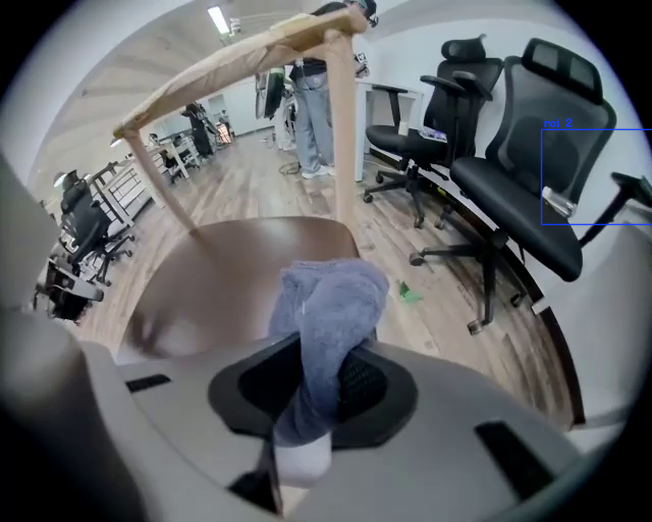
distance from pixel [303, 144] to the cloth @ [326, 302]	1.387 m
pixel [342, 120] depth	0.129 m
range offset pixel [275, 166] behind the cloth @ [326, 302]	1.512 m
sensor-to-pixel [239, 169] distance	1.745 m
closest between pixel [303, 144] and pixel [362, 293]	pixel [362, 293]
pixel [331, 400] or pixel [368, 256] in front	pixel [331, 400]
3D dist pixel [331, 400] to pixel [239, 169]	2.377 m
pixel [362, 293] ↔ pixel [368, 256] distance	0.661 m
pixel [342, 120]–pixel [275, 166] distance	1.840 m
